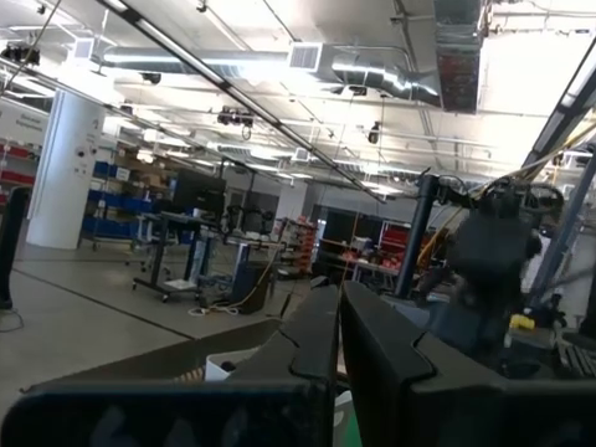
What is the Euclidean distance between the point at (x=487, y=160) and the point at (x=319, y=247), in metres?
2.36m
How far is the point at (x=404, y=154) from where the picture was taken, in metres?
5.21m
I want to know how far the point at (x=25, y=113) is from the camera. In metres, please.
4.93m
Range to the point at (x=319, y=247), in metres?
5.16m
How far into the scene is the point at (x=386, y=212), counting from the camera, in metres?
5.21m
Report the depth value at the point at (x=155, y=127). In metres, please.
5.46m
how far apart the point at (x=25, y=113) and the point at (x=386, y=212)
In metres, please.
4.65m
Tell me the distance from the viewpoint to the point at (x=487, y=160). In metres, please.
4.96m
